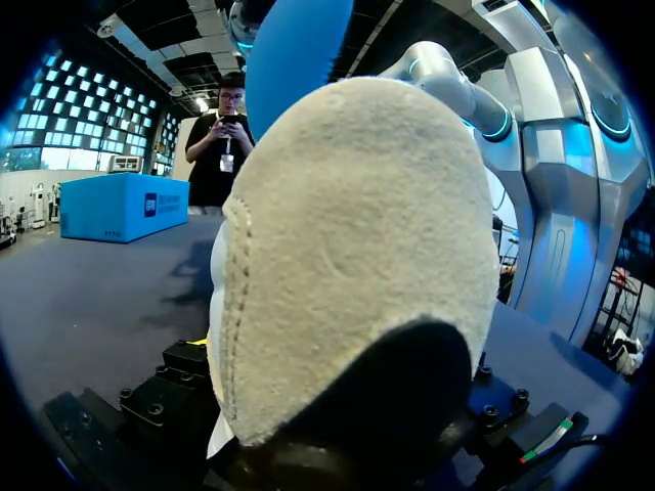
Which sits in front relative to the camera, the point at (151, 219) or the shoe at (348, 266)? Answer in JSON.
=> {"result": "shoe at (348, 266)"}
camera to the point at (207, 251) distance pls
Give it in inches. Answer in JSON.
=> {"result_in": 13.5}
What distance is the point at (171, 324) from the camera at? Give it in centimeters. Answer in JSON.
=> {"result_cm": 12.9}
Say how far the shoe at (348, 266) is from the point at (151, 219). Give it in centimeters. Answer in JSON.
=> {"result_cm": 54.8}
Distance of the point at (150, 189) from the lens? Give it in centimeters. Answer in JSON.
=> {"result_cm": 36.3}
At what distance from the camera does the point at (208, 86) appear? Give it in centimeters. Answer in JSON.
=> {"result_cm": 358.8}
